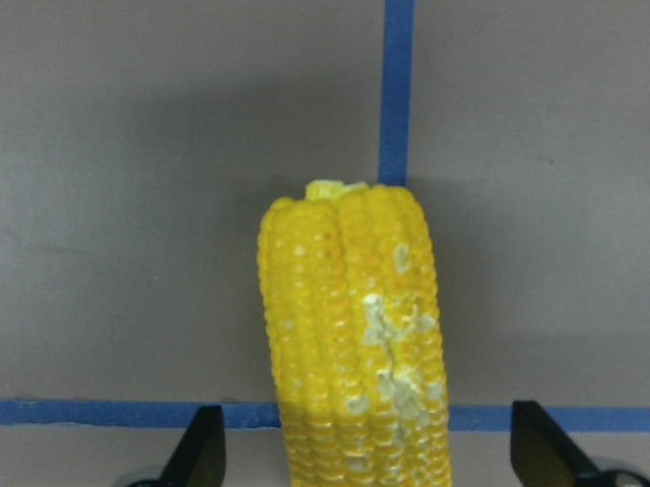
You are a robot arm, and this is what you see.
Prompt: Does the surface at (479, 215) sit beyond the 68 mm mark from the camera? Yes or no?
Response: Yes

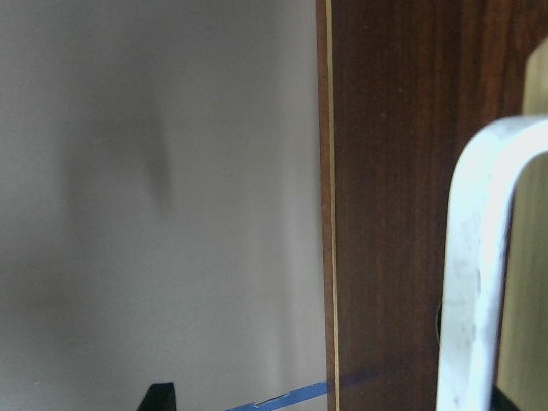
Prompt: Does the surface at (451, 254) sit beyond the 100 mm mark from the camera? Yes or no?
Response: Yes

